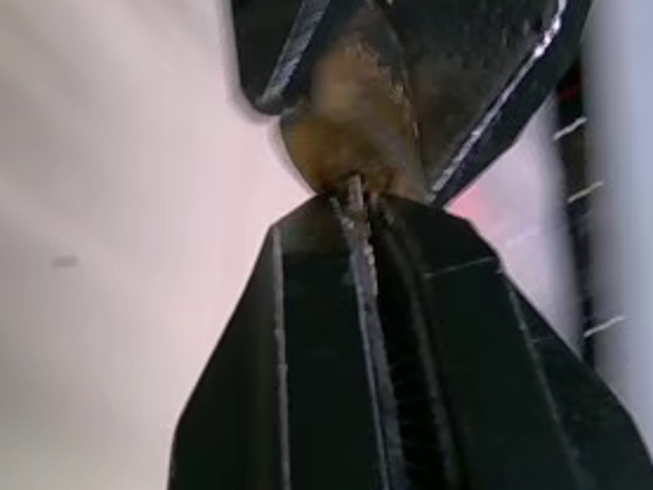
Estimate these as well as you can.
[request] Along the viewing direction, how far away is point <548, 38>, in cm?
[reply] 11.6cm
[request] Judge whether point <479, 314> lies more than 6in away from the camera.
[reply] nope
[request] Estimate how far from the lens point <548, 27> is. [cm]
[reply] 11.7cm
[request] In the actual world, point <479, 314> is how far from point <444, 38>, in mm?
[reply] 59mm
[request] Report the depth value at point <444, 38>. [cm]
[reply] 12.0cm
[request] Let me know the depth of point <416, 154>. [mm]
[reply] 112mm
